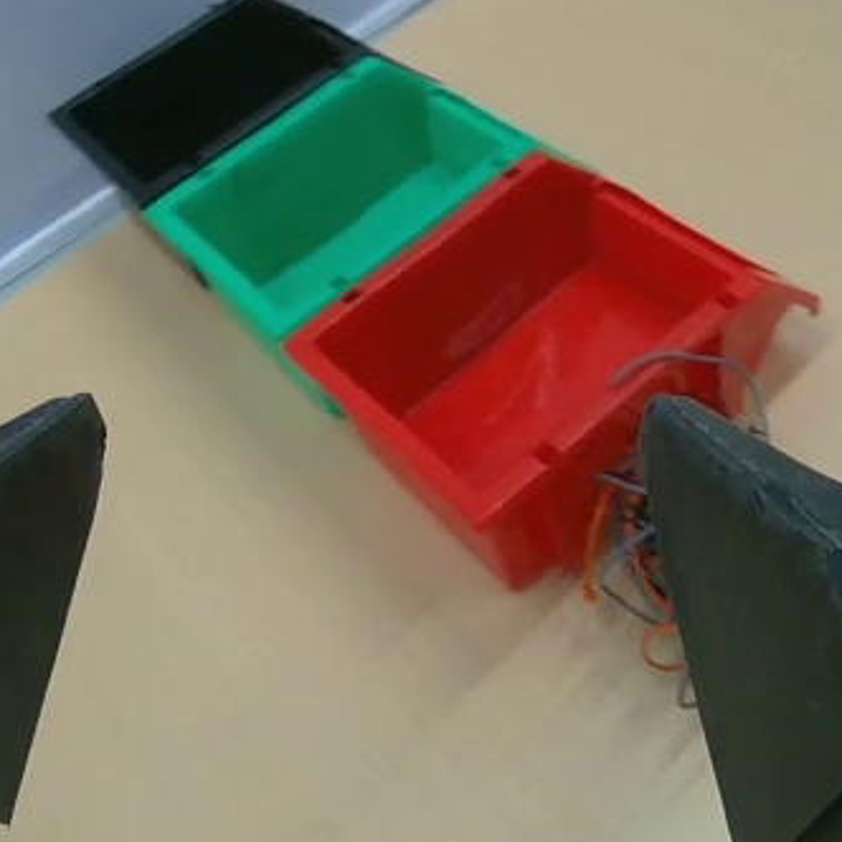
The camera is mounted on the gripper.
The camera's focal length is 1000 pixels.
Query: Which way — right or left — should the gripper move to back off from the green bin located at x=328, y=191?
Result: right
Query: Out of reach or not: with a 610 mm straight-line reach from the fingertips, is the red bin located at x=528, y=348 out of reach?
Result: nope
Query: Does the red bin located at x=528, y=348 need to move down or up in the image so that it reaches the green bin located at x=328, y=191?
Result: up
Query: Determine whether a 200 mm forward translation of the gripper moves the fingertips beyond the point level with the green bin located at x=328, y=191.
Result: nope
